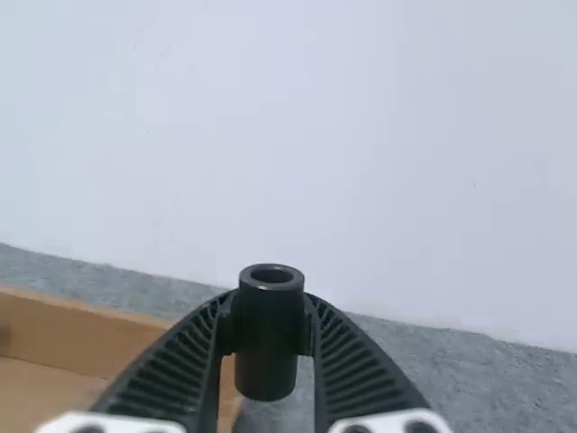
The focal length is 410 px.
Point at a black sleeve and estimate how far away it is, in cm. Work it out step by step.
Location: (268, 326)
Endpoints: (231, 333), (304, 331)
Apparent span = √((304 − 231)² + (333 − 331)²) = 73 px
Physical span ≈ 2.1 cm
Depth = focal length × physical span / apparent span = 410 × 2.1 / 73 = 11.8 cm
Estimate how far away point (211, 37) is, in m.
0.303
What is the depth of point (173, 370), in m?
0.086
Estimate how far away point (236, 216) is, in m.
0.330
